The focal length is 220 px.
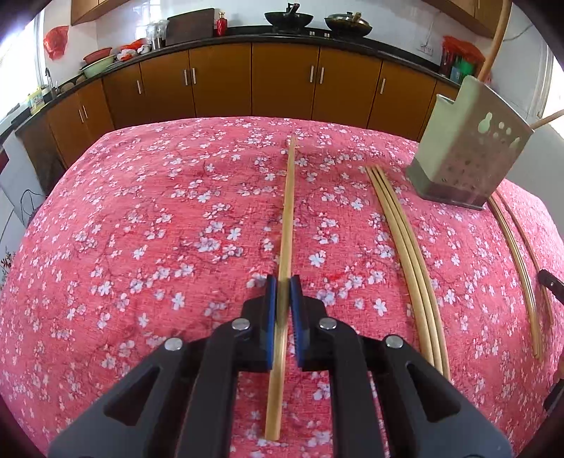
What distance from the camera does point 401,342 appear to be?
0.206 feet

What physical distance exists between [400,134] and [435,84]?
48.3 centimetres

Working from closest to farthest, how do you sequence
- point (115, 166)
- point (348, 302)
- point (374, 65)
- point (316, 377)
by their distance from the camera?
point (316, 377), point (348, 302), point (115, 166), point (374, 65)

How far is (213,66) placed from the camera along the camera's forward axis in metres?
0.97

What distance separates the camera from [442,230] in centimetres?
16.7

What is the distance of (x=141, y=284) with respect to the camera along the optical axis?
120mm

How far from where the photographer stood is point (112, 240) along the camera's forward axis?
0.14m

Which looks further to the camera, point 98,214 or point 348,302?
point 98,214

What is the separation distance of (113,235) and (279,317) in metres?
0.15

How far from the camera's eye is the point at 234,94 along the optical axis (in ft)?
3.72

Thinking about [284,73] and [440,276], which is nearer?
[440,276]

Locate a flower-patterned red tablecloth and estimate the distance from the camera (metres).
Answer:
(140, 229), 0.149 metres

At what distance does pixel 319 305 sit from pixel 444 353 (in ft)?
0.34

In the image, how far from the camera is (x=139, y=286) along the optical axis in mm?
119

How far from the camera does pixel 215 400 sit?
0.140 ft

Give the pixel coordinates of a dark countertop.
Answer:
(317, 36)

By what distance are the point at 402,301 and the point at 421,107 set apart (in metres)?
1.55

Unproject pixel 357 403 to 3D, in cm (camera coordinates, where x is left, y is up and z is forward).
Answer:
(-2.0, -4.6, 4.1)

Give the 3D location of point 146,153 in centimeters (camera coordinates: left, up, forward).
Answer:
(16.7, 9.5, 21.9)
